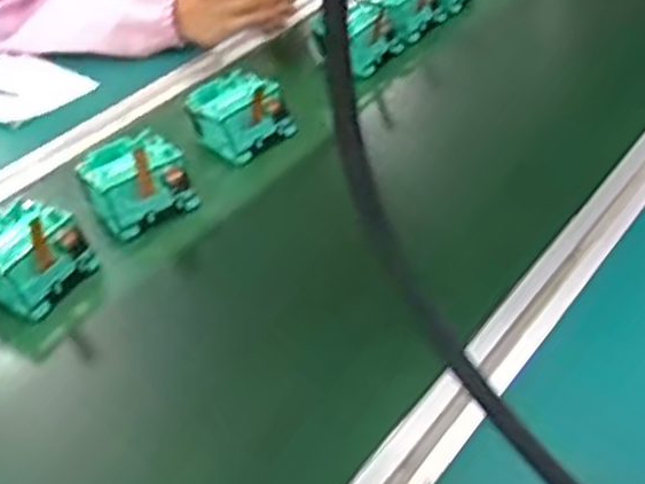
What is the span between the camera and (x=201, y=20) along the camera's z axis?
87.3 cm

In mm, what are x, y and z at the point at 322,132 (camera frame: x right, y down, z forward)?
(0, -99, 789)

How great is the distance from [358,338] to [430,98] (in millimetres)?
245

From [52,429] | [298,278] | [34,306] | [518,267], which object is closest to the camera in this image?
[34,306]

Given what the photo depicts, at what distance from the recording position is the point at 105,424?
29.78 inches

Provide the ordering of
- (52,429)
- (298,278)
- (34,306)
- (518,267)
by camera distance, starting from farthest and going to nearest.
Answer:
1. (518,267)
2. (298,278)
3. (52,429)
4. (34,306)

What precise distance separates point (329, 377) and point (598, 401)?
1.009ft

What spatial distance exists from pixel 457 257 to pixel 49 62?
473 millimetres

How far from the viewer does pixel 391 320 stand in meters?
0.82

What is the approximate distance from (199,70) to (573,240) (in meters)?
0.44

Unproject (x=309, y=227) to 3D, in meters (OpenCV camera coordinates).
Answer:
(-0.012, -0.013, 0.792)

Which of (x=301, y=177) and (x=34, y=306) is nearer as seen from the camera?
(x=34, y=306)

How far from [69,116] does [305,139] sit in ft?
0.89

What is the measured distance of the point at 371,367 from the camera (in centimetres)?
83.5

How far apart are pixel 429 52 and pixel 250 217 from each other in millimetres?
287

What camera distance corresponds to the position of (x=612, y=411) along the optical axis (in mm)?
936

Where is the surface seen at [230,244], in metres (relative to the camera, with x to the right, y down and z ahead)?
(-0.083, 0.003, 0.781)

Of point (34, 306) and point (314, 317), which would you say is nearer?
point (34, 306)

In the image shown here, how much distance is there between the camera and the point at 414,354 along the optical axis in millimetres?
833

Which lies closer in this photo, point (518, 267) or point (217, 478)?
point (217, 478)

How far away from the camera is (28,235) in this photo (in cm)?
59.9

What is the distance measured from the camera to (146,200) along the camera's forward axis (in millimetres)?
676

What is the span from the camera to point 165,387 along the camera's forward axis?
783 millimetres
